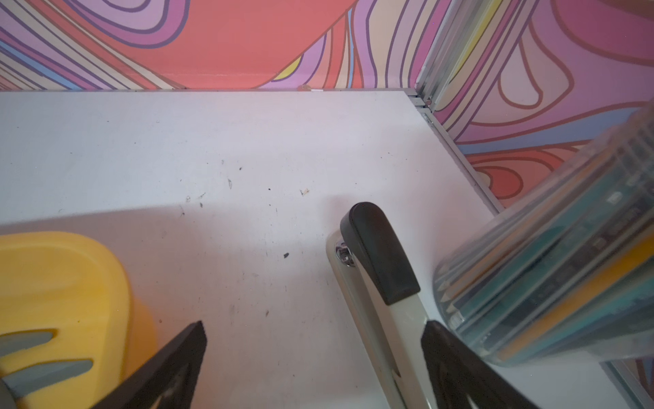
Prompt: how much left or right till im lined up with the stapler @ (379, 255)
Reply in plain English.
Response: The lateral offset of the stapler @ (379, 255) from the gripper fingertips is 0.040 metres right.

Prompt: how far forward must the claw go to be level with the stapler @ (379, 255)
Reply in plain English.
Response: The approach depth from the fingertips to the stapler @ (379, 255) is about 0.057 metres.

